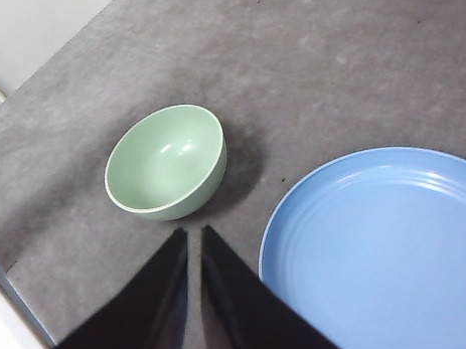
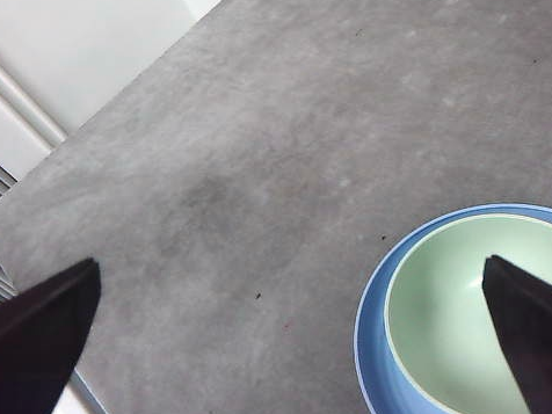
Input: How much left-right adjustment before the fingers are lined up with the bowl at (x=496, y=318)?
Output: 0.044 metres to the right to line up with the bowl at (x=496, y=318).
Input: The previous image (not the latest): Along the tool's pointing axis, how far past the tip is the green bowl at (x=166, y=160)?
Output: 0.378 metres from the fingertips.
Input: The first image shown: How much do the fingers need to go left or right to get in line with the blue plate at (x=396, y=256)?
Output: Looks like 0.159 metres to the right.
